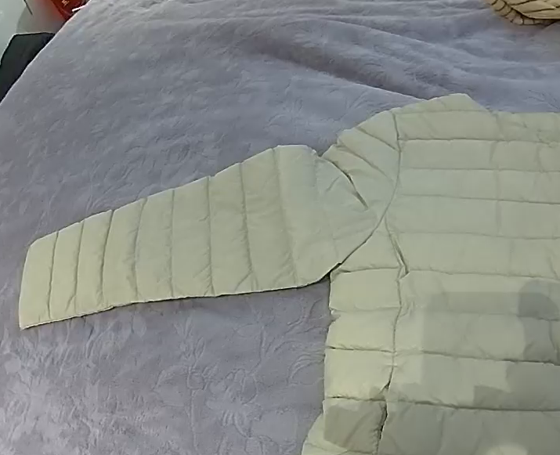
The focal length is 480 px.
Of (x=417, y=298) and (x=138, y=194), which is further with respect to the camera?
(x=138, y=194)

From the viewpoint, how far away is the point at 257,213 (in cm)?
46.5

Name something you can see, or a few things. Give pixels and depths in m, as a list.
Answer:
- cream quilted jacket (549, 323): 0.322 m

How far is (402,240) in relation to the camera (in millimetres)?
406

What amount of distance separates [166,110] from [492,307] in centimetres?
50.0

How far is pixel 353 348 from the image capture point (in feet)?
1.15

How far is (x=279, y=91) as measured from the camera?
614mm

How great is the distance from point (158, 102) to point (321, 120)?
10.00 inches

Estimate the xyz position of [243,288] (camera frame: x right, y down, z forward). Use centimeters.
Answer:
(-3.2, 5.3, 42.9)

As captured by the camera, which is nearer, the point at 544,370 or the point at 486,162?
the point at 544,370

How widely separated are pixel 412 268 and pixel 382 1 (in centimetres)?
56.0

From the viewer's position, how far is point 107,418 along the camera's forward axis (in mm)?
384

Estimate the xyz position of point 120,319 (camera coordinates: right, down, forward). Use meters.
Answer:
(-0.158, 0.080, 0.452)

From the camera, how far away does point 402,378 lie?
0.32 meters

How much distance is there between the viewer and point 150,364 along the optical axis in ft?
1.34

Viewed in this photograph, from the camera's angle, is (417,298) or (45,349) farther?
(45,349)

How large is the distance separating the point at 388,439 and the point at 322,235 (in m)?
0.19

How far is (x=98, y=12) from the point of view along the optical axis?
3.324 feet
